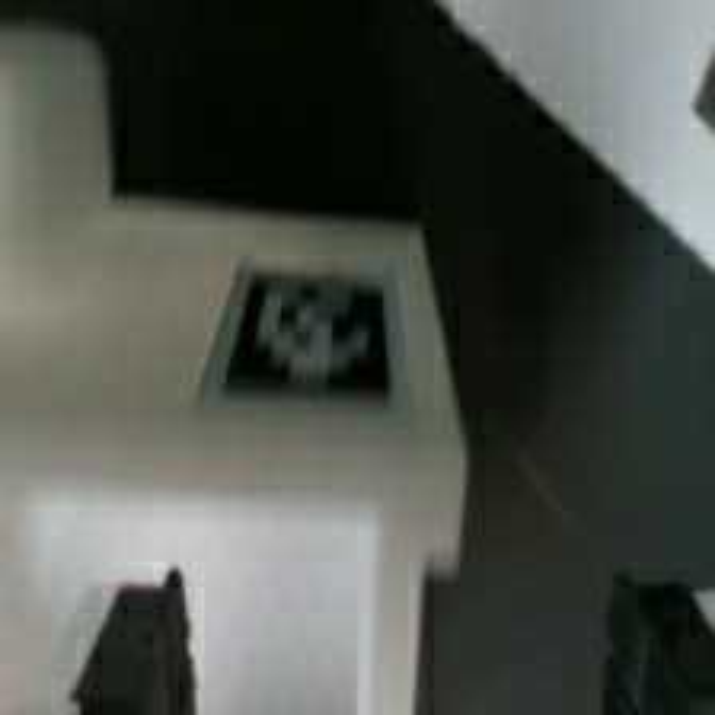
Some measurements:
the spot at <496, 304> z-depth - 11 centimetres.
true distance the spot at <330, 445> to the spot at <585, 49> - 7 centimetres.
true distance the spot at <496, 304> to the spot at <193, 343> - 6 centimetres.
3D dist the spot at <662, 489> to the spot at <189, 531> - 11 centimetres.
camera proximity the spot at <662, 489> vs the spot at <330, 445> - The spot at <330, 445>.
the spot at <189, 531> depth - 11 centimetres.
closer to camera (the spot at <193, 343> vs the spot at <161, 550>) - The spot at <193, 343>.
